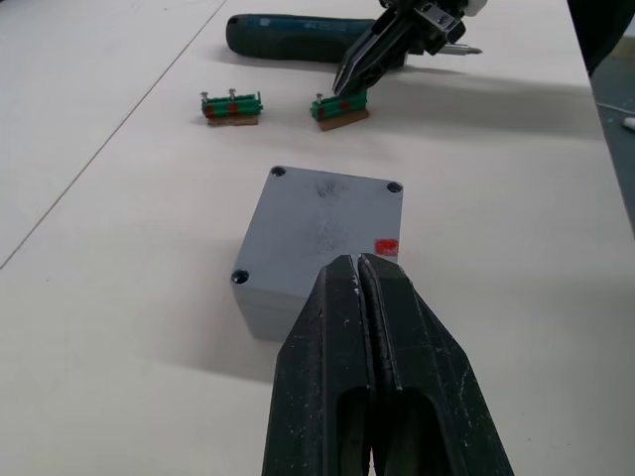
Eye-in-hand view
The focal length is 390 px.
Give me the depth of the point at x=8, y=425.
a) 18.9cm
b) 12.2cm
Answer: a) 18.9cm
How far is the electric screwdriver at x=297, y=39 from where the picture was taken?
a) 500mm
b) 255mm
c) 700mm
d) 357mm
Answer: d) 357mm
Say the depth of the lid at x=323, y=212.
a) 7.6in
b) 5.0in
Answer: a) 7.6in
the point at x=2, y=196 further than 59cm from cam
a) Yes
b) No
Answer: b) No
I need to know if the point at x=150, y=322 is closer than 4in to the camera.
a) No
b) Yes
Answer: a) No
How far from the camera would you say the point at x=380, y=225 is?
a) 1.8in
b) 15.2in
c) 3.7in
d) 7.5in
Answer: d) 7.5in
